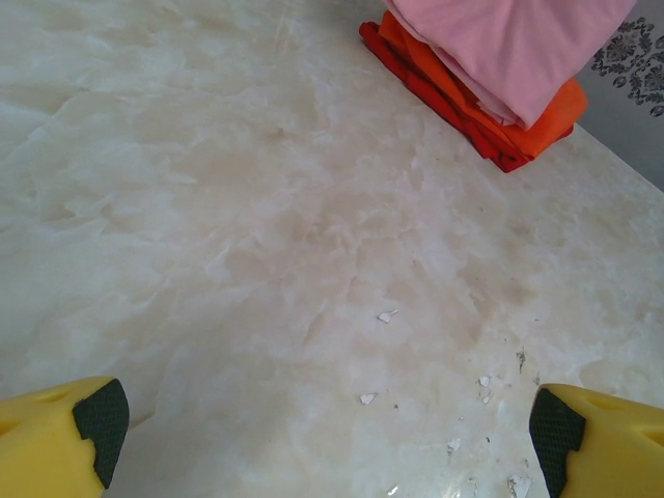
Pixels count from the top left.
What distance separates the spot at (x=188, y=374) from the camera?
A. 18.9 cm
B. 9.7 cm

A

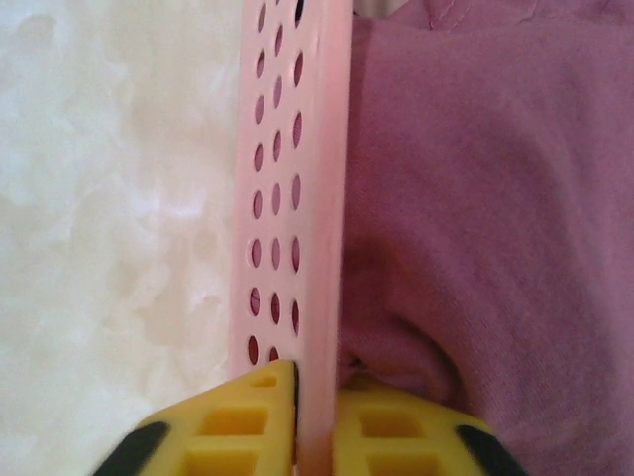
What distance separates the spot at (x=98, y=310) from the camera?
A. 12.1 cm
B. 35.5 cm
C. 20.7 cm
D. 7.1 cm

A

